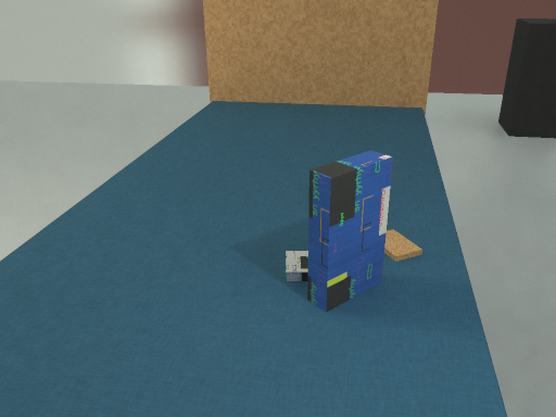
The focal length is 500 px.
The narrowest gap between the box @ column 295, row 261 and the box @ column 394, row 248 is 10.7 centimetres.
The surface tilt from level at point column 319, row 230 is 90 degrees.
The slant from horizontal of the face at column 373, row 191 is 90 degrees.
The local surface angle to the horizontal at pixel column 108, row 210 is 0 degrees.
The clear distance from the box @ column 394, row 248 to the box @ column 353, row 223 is 5.9 centimetres.
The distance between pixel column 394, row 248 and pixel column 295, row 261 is 16.1 centimetres.
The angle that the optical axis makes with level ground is 25 degrees.
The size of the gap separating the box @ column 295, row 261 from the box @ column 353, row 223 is 2.4 centimetres.
